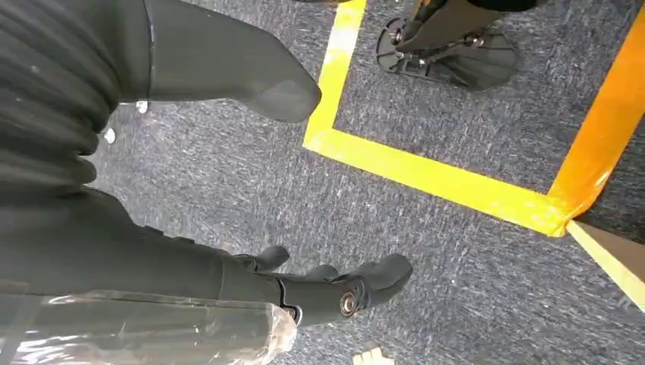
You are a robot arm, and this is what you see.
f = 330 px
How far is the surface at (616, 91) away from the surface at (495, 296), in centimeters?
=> ~41.8 centimeters
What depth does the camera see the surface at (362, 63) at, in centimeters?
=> ~73.0 centimeters
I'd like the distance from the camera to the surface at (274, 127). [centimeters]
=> ~85.0 centimeters
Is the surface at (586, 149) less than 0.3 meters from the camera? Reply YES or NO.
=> NO
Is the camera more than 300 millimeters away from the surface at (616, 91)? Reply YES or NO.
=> YES
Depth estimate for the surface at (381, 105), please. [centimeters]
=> ~72.0 centimeters
